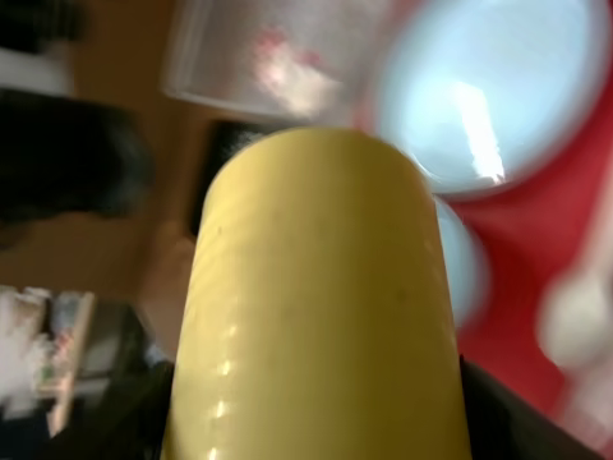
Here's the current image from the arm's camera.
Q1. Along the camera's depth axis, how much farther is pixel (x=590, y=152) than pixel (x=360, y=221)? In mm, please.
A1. around 166 mm

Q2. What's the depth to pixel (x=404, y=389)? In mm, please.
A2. around 71 mm

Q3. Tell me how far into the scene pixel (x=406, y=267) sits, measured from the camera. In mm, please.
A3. around 84 mm

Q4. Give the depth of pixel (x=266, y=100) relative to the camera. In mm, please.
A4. around 547 mm

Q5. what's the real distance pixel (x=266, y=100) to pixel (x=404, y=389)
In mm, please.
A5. around 520 mm

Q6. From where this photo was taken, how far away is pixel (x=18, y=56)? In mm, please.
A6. around 217 mm

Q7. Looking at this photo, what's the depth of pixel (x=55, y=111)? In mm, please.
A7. around 218 mm

